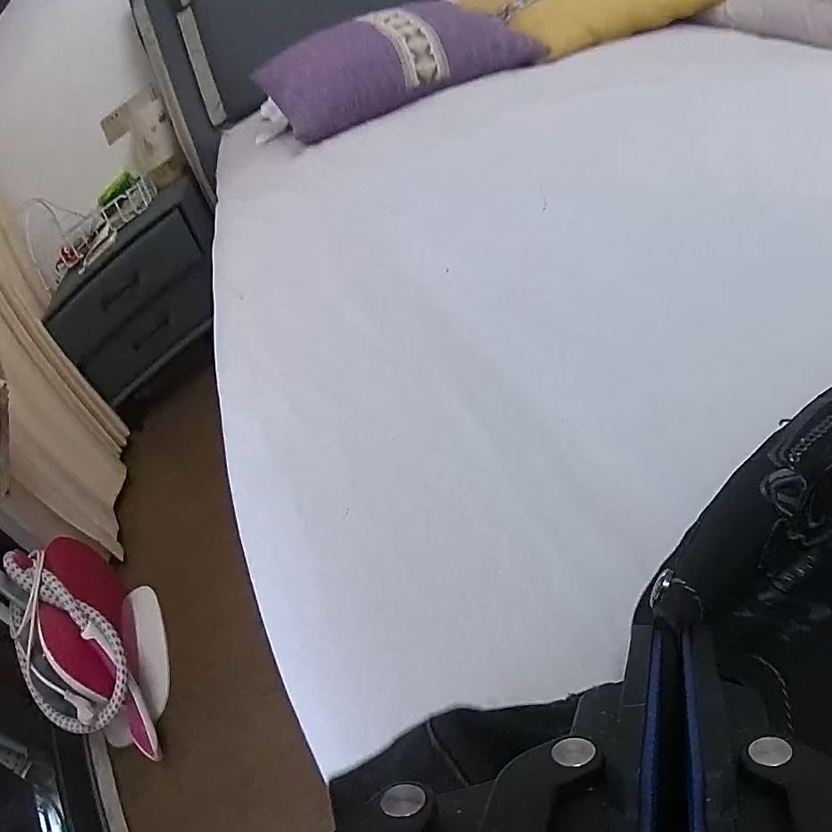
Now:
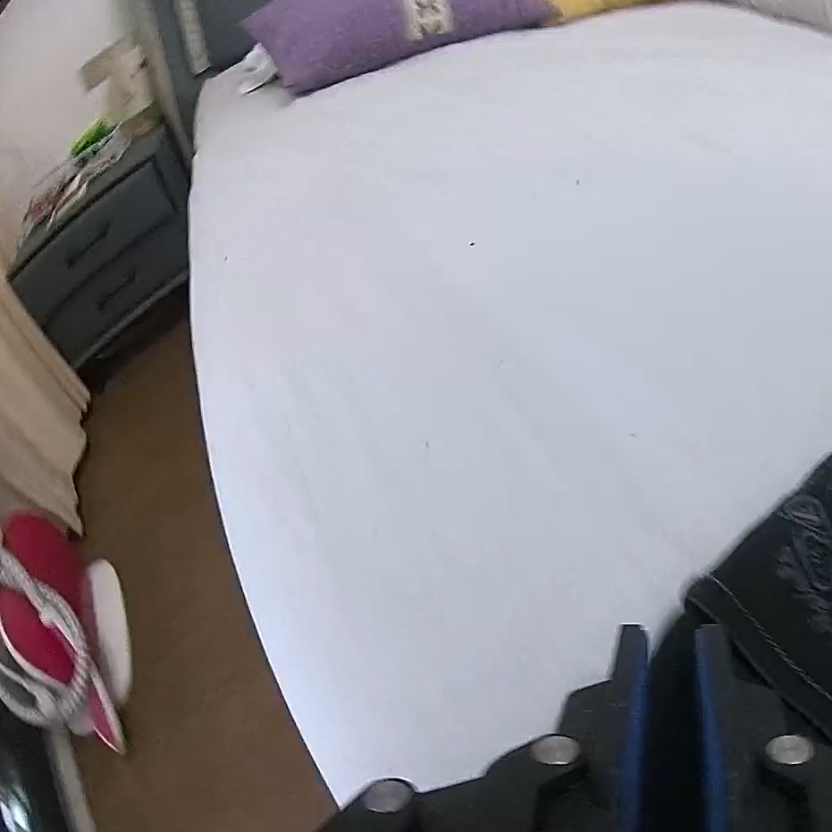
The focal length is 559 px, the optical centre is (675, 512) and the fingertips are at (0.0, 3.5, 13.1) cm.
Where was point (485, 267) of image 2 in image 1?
[479, 286]
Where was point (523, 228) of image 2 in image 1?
[514, 249]
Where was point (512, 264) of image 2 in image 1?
[503, 281]
